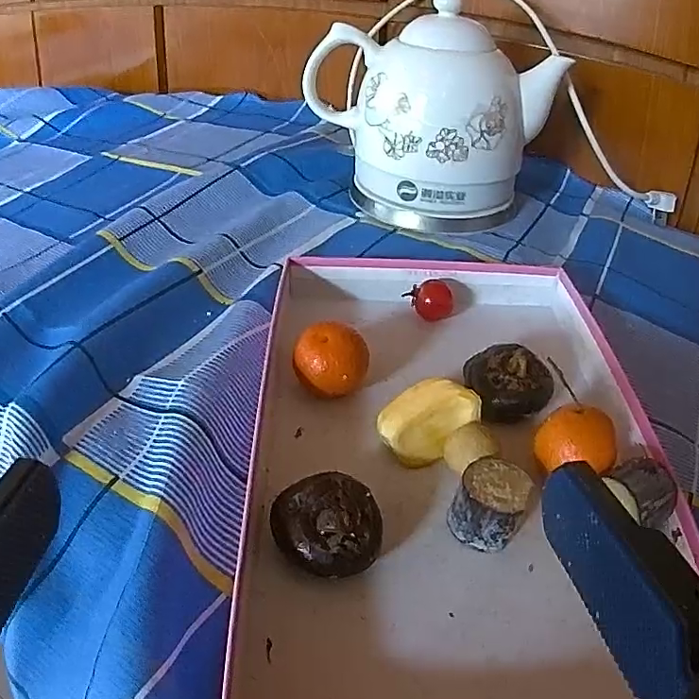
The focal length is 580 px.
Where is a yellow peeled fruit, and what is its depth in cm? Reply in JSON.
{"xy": [417, 424], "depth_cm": 26.1}
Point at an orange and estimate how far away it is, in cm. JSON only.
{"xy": [328, 351], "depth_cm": 28.9}
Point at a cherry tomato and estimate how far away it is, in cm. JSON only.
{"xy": [433, 300], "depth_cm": 35.3}
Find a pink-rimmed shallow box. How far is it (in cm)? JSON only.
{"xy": [448, 667], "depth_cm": 17.9}
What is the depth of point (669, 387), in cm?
30.9
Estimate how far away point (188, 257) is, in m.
0.401
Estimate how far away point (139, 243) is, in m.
0.437
